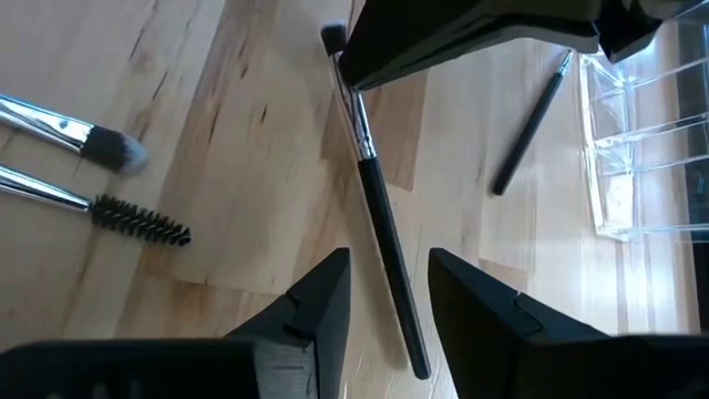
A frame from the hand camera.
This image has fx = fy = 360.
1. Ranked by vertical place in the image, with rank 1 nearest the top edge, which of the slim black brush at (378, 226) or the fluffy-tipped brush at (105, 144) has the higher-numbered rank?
The slim black brush
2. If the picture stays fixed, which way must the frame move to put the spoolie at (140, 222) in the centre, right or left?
Left
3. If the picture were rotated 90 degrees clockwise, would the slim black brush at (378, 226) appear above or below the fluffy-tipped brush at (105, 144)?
Below
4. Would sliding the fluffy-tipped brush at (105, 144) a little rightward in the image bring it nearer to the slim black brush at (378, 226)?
Yes
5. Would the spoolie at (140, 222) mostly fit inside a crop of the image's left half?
Yes
